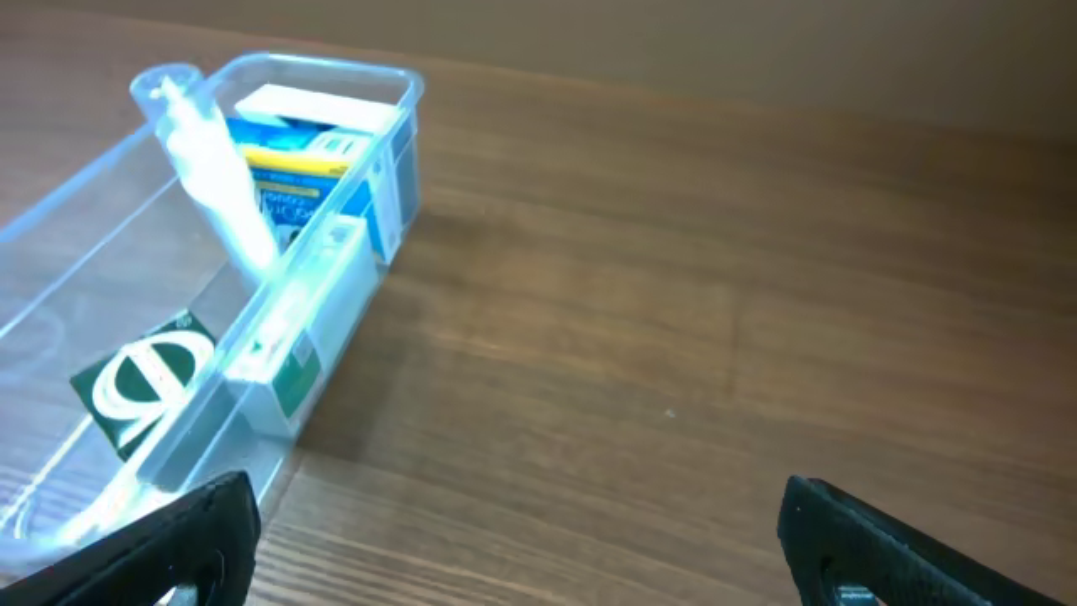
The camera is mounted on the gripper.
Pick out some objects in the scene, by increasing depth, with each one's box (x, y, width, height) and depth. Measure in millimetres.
1. green and white box: [225, 215, 154, 223], 251 mm
2. white plastic tube: [130, 64, 149, 224], 253 mm
3. green and white box: [71, 311, 144, 149], 263 mm
4. clear plastic bin: [0, 54, 422, 528], 306 mm
5. blue and yellow box: [227, 118, 175, 145], 317 mm

